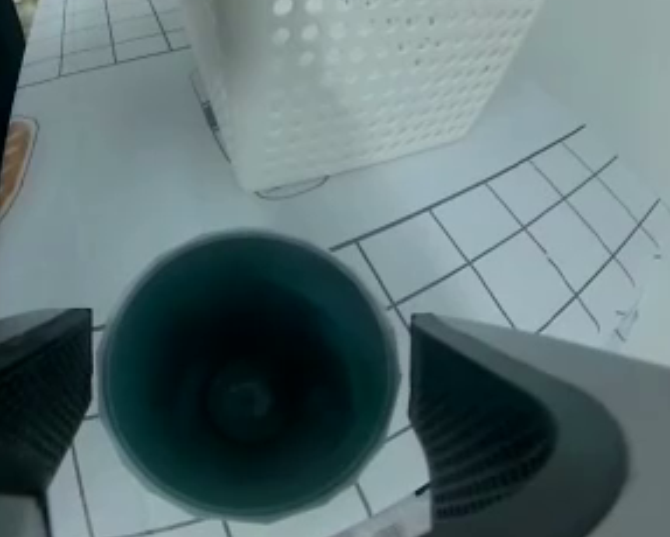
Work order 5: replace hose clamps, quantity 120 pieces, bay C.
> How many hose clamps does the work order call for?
It calls for 120 pieces.
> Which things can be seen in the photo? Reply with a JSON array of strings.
["dark green cup", "white perforated basket", "two gripper fingers", "white surface with black grid lines"]
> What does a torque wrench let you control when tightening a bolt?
It lets you control how much turning force is applied to the bolt.
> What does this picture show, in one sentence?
A dark green cup, seen from above, sits between two dark gripper fingers on a white surface marked with black grid lines, with a white perforated basket behind it.
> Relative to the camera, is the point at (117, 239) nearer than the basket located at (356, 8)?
No.
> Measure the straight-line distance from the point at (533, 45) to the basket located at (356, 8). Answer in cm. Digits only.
39.0
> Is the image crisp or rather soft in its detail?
It is rather soft and slightly blurry.
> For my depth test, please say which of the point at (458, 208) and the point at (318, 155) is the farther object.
point at (458, 208)
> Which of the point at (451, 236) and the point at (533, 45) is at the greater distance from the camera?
point at (533, 45)
